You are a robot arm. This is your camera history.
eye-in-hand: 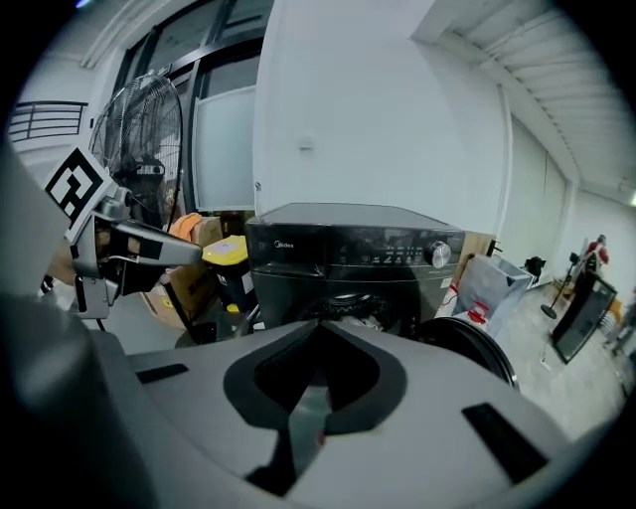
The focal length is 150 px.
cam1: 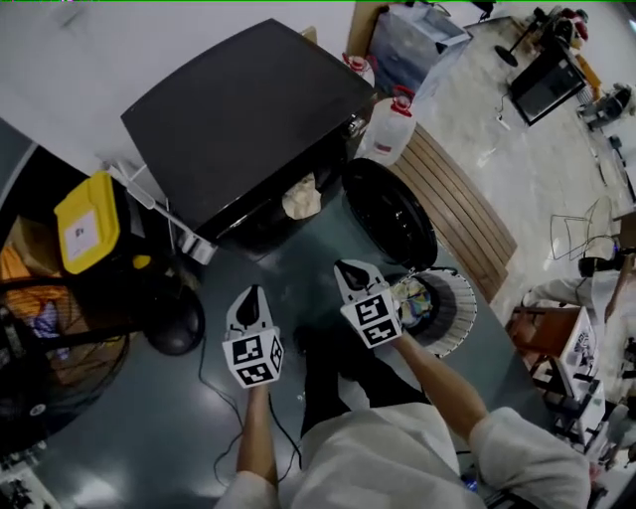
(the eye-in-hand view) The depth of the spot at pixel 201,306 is 966mm.
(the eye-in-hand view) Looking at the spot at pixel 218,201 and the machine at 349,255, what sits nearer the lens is the machine at 349,255.
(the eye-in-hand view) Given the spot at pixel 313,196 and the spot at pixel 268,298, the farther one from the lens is the spot at pixel 313,196.
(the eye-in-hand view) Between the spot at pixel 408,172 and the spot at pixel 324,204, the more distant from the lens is the spot at pixel 408,172.
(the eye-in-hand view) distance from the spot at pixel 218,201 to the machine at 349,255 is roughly 1586mm
